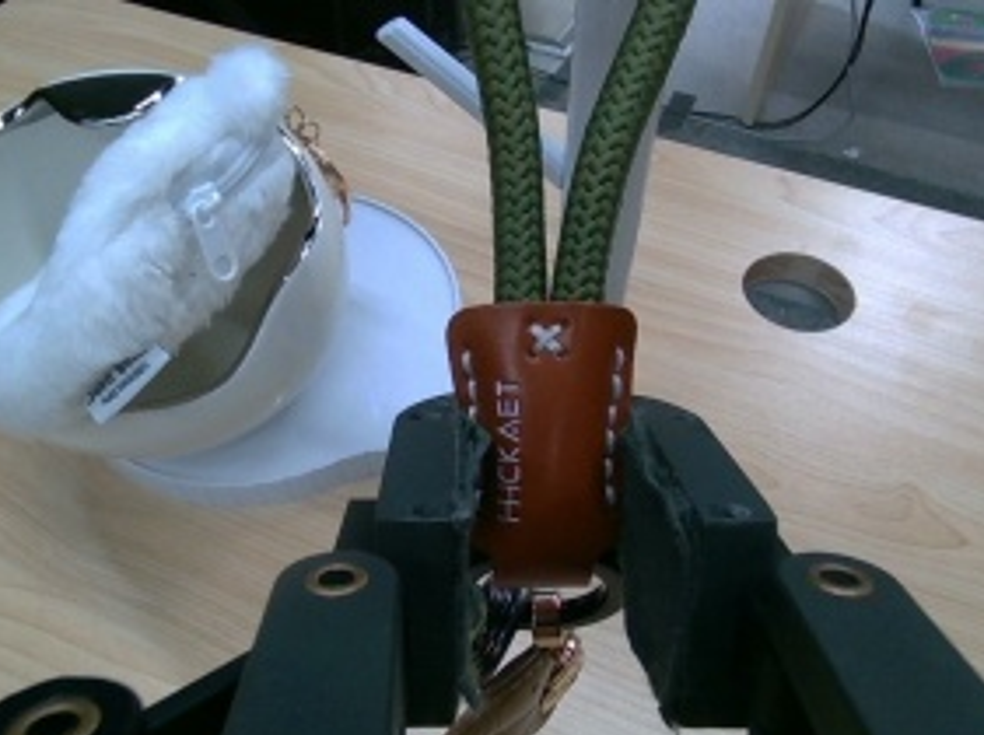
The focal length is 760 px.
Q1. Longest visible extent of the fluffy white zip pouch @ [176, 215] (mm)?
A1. Estimated 120 millimeters.

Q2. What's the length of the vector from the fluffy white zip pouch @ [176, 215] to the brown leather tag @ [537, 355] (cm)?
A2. Approximately 14.0 centimeters.

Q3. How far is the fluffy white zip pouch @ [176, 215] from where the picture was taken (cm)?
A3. Roughly 19.2 centimeters.

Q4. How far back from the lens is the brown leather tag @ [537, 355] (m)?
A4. 0.089 meters or so.

